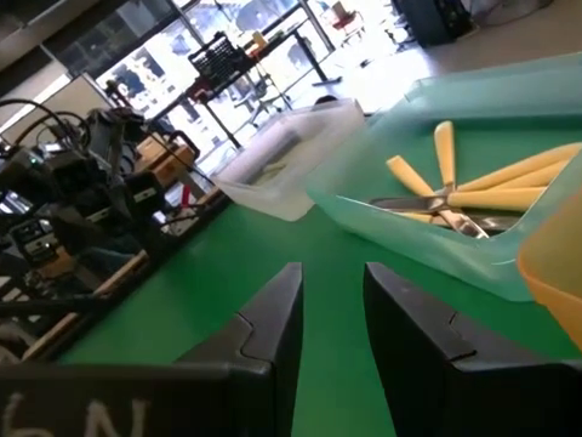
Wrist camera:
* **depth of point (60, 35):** 3875 mm
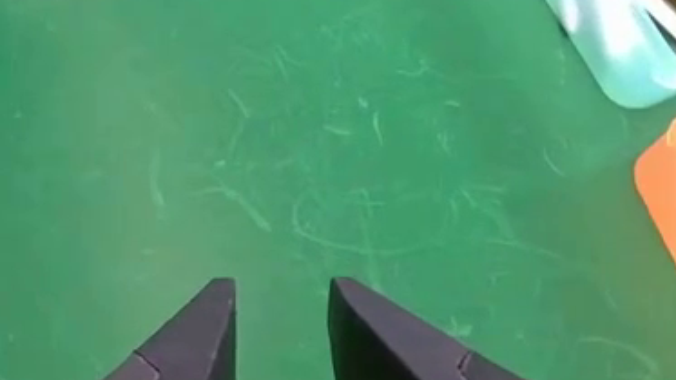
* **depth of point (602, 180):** 370 mm
